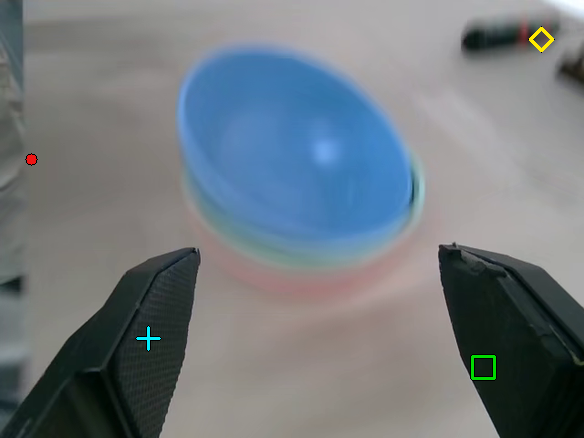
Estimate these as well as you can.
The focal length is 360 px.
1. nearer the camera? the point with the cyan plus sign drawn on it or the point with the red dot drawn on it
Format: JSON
{"estimate": "point with the cyan plus sign drawn on it"}
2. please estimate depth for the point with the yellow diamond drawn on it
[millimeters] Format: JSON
{"estimate_mm": 466}
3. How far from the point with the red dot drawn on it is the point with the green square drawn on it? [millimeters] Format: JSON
{"estimate_mm": 341}
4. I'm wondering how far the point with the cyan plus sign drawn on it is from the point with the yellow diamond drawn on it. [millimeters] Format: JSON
{"estimate_mm": 596}
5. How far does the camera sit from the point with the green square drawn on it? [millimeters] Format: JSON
{"estimate_mm": 77}
